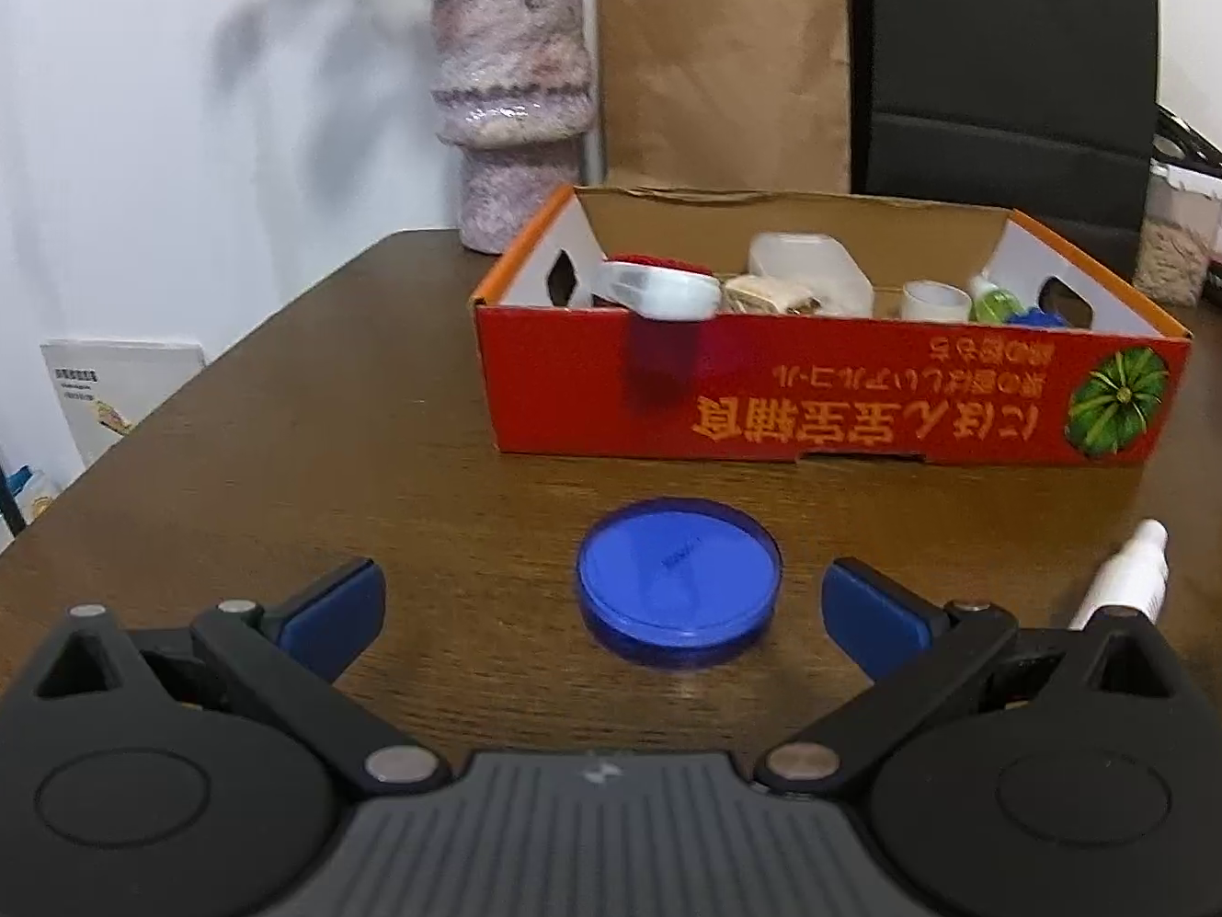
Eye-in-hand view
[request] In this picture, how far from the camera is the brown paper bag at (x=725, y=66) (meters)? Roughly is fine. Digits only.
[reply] 0.50
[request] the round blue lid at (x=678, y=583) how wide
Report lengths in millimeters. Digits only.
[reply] 67
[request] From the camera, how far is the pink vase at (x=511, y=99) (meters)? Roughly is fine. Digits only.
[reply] 0.49
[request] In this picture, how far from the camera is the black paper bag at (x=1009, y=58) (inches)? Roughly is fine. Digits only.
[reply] 16
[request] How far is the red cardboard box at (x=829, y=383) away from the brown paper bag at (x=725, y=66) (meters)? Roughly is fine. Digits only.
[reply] 0.35
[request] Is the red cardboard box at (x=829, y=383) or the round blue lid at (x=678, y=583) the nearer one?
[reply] round blue lid
